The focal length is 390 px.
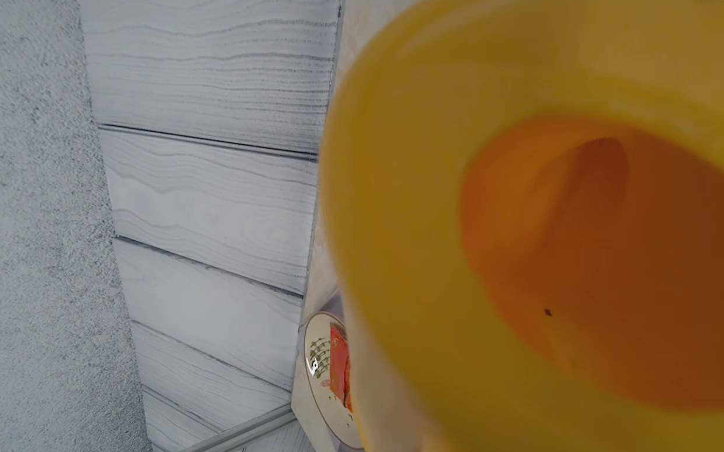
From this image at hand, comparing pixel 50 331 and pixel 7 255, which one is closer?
pixel 7 255

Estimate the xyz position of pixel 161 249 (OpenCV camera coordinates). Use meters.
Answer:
(-0.257, 0.031, 0.493)

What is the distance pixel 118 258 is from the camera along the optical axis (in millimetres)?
470

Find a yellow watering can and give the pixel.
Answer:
(625,257)

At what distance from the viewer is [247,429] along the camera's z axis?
28.07 inches

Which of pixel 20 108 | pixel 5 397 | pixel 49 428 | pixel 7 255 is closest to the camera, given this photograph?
pixel 20 108

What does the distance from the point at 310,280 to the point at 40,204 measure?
334 millimetres

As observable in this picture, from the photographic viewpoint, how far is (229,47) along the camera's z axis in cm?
42.7

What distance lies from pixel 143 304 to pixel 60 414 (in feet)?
0.628

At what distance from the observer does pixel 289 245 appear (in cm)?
59.2

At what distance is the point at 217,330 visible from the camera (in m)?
0.595

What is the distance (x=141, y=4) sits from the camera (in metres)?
0.378

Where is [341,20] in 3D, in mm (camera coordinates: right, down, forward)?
(-22, -203, 442)

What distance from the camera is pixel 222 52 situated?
427 mm

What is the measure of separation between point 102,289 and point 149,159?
6.74 inches

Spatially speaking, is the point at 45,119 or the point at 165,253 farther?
the point at 165,253

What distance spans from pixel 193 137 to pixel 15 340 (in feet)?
1.012

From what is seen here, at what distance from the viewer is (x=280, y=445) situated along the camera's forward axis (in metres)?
0.719
